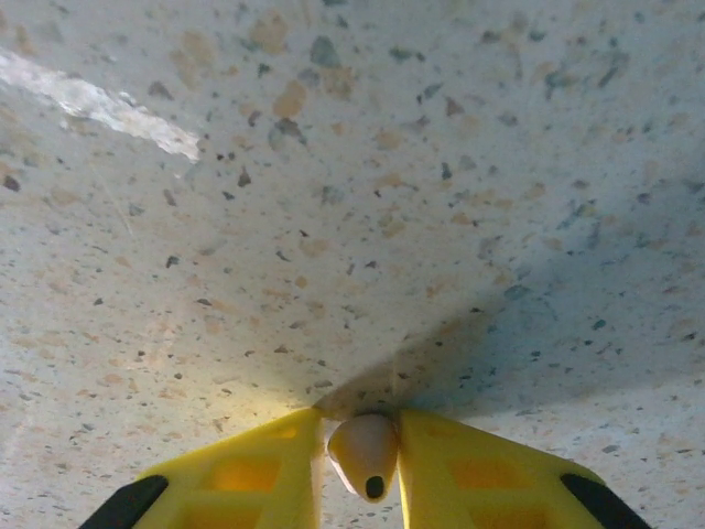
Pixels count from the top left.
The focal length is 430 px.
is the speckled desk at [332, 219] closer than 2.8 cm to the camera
nope
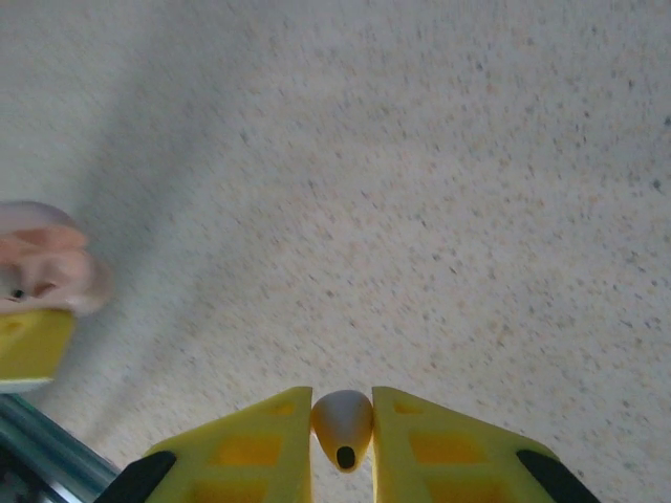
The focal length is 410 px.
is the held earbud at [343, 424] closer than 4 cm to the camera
nope
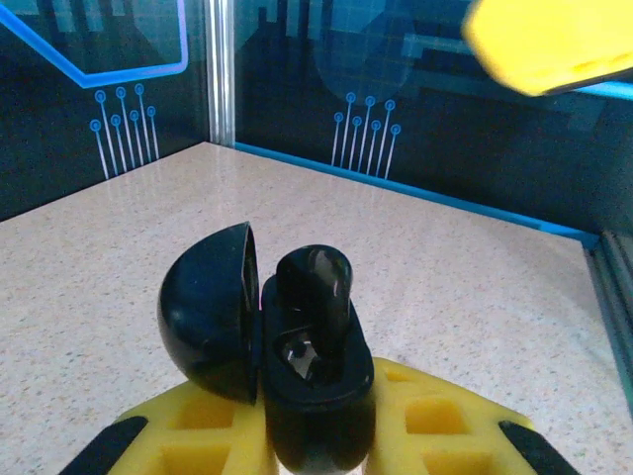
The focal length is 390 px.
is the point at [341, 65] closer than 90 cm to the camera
yep
